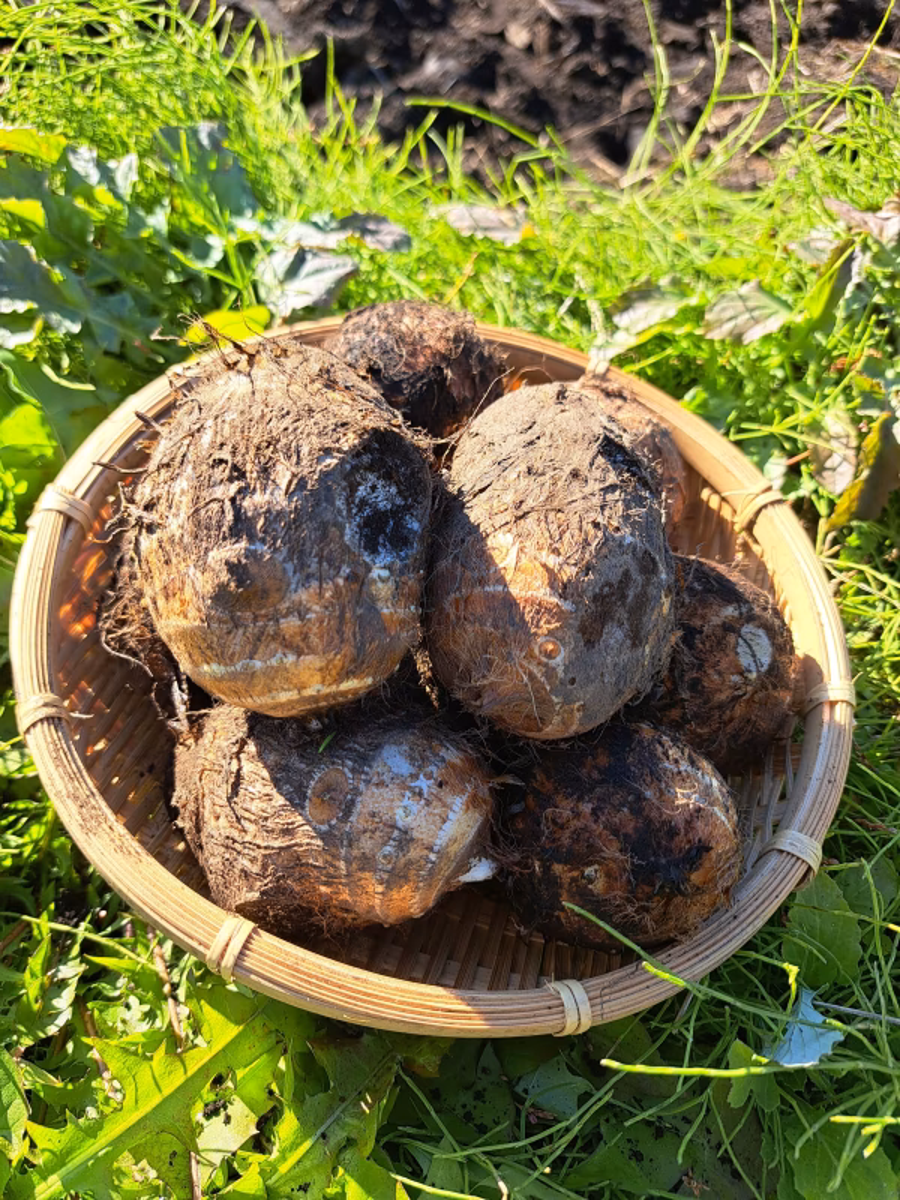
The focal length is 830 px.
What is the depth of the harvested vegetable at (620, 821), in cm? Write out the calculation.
Edges: (499, 832), (740, 832)
Physical span ≈ 7.9 cm
Apparent span = 740 - 499 = 241 px
Distance from the camera = focal length × physical span / apparent span = 830 × 7.9 / 241 = 27.2 cm
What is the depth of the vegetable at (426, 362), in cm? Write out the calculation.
Edges: (348, 314), (467, 421)
Physical span ≈ 6.9 cm
Apparent span = √((467 - 348)² + (421 - 314)²) = 160 px
Distance from the camera = focal length × physical span / apparent span = 830 × 6.9 / 160 = 35.8 cm
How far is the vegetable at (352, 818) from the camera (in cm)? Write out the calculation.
Edges: (175, 817), (492, 817)
Physical span ≈ 10.1 cm
Apparent span = 492 - 175 = 317 px
Distance from the camera = focal length × physical span / apparent span = 830 × 10.1 / 317 = 26.4 cm
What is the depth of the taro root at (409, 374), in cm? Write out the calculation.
Edges: (352, 311), (471, 417)
Physical span ≈ 6.8 cm
Apparent span = √((471 - 352)² + (417 - 311)²) = 159 px
Distance from the camera = focal length × physical span / apparent span = 830 × 6.8 / 159 = 35.5 cm
